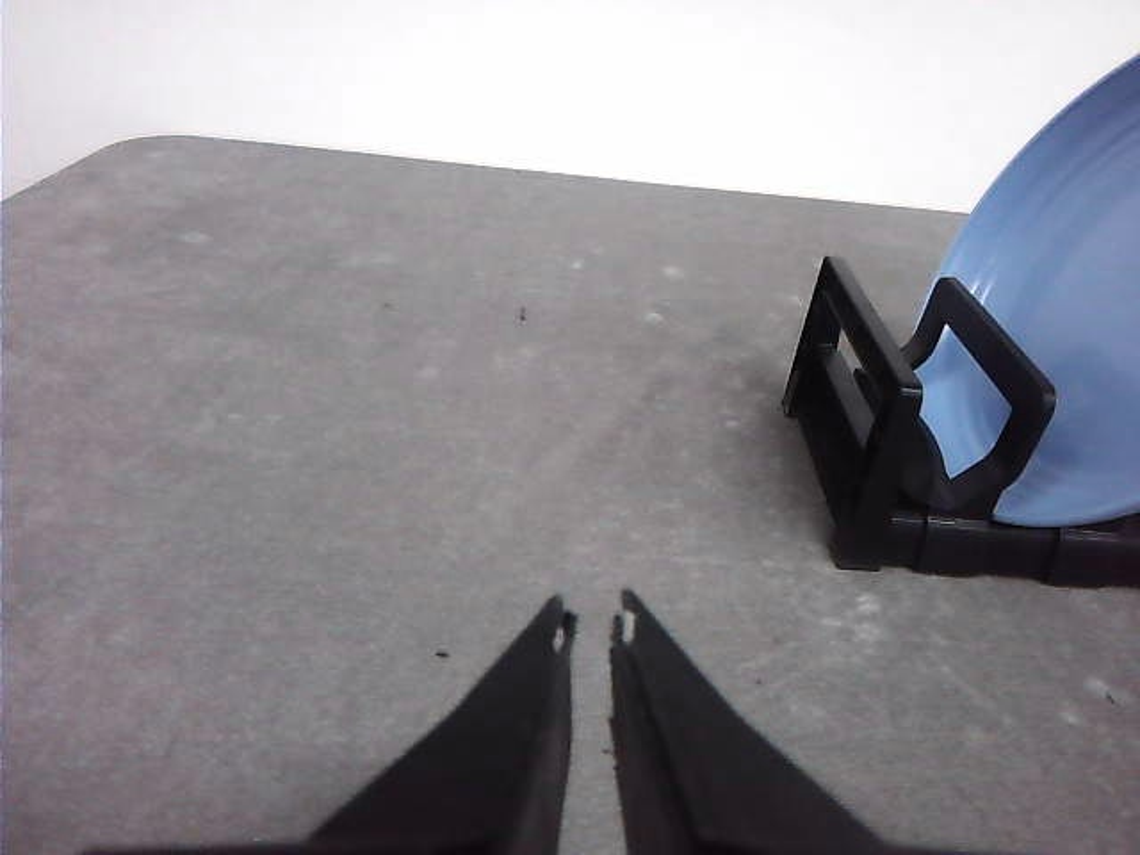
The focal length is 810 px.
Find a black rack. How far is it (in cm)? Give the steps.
Location: (900, 512)
Endpoints: (955, 574), (976, 301)
Size in the image = √((976 - 955)² + (574 - 301)²) = 274 px
Actual size ≈ 11.3 cm
Depth = focal length × actual size / size in the image = 810 × 11.3 / 274 = 33.4 cm
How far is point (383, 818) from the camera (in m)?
0.071
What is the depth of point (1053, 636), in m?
0.290
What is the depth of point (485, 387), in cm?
39.7
